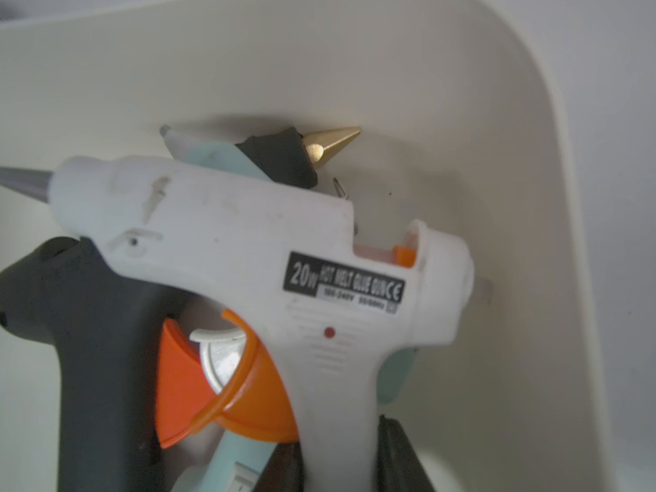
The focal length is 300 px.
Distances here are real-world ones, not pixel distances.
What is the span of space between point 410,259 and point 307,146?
0.234 ft

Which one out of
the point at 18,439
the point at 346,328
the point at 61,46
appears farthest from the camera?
the point at 18,439

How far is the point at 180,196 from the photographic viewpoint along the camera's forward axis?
7.3 centimetres

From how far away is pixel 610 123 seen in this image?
0.156 m

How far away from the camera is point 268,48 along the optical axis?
9.1cm

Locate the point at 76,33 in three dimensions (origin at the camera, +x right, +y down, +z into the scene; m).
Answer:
(-0.078, -0.061, 0.089)

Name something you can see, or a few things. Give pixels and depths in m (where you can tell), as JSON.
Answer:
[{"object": "pale-blue gun", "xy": [216, 472]}, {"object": "dark gun", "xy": [93, 354], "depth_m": 0.099}, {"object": "storage box", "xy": [519, 215]}]

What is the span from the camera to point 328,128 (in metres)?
0.122

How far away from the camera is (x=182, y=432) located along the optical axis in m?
0.101

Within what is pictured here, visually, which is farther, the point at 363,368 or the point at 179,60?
the point at 179,60

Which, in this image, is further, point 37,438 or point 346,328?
point 37,438

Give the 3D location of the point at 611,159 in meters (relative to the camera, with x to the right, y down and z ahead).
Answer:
(0.133, -0.038, 0.151)

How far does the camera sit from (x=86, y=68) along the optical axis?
0.324 feet

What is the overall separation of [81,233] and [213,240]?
0.121 feet

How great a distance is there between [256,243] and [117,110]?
3.65 inches

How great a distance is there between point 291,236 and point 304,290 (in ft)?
0.042

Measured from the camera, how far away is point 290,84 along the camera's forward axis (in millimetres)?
104

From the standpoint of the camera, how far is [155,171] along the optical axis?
0.245ft
